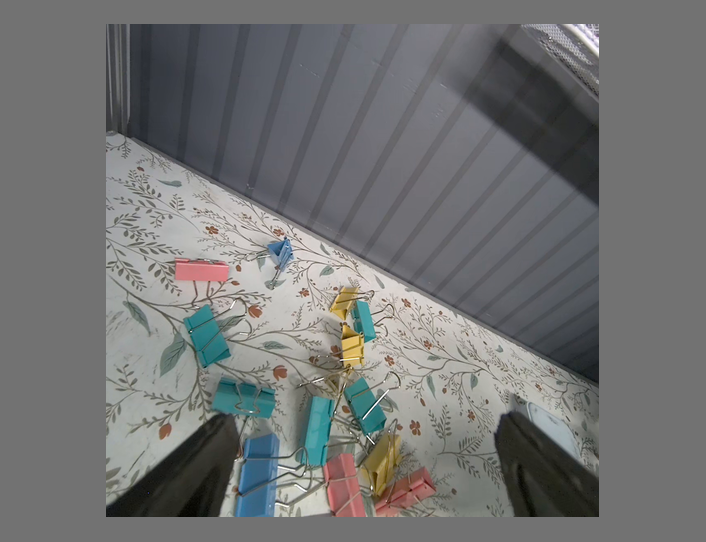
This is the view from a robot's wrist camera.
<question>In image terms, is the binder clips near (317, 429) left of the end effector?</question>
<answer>Yes</answer>
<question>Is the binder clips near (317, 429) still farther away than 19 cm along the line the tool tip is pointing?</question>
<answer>No</answer>
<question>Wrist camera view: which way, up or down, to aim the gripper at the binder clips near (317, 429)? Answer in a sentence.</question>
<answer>Shift down, then it points at the binder clips near (317, 429).</answer>
